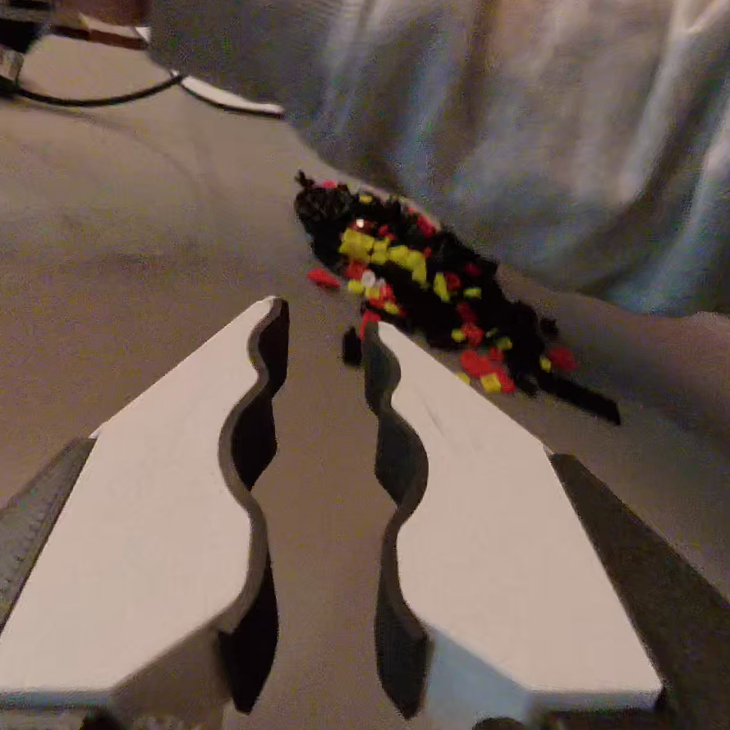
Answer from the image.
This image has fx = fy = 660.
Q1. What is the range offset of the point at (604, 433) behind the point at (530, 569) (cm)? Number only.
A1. 26.5

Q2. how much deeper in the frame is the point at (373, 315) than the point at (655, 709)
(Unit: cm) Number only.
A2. 25.7

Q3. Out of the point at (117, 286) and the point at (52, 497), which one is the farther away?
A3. point at (117, 286)

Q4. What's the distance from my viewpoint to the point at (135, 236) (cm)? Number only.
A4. 29.3

